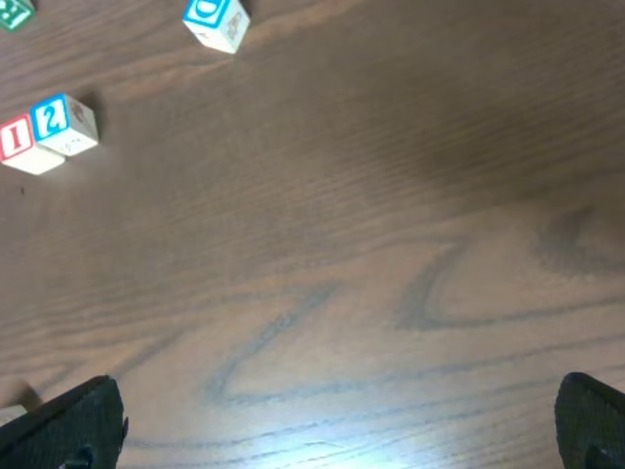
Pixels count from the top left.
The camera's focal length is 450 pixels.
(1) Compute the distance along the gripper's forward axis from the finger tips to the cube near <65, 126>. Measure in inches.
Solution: 9.6 inches
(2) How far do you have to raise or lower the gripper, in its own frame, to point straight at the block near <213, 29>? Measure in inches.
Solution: up by 3.1 inches
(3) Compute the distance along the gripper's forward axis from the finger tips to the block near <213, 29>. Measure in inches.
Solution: 10.3 inches
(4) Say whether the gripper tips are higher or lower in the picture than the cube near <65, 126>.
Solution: lower
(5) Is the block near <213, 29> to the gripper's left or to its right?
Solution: left
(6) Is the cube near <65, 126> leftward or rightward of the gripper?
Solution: left
